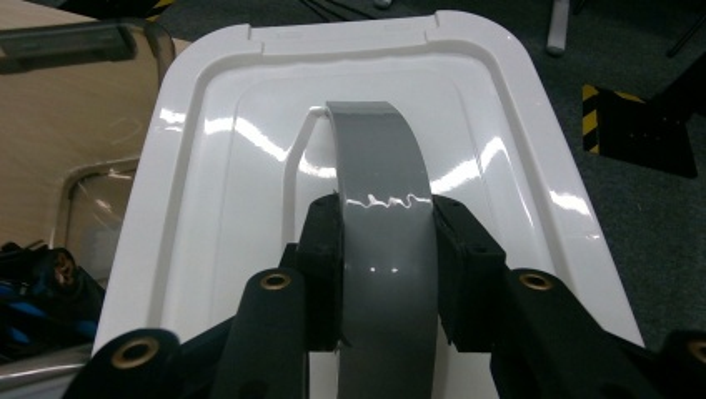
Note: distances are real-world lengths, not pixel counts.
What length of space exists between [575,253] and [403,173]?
0.250 feet

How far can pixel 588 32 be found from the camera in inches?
61.69

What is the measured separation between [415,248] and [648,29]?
2164 mm

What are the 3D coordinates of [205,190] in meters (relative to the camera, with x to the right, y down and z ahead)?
(-0.068, -0.005, 0.169)

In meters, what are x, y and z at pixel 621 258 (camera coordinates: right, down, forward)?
(0.766, 0.165, 1.015)

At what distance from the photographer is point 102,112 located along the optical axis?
376mm

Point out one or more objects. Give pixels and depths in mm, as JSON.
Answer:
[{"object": "white lid", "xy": [250, 216], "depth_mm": 163}]

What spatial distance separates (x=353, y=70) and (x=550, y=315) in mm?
167

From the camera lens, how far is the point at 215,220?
163mm

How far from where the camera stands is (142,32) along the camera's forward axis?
261 mm

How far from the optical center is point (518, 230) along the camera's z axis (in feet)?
0.489

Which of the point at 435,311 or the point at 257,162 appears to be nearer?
the point at 435,311

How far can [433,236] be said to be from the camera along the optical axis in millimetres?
90

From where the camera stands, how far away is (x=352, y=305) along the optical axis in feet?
0.276

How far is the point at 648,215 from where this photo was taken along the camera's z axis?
1097 mm

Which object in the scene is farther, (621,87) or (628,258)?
(621,87)

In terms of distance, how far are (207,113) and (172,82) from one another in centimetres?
2.5

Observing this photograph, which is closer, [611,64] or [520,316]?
[520,316]
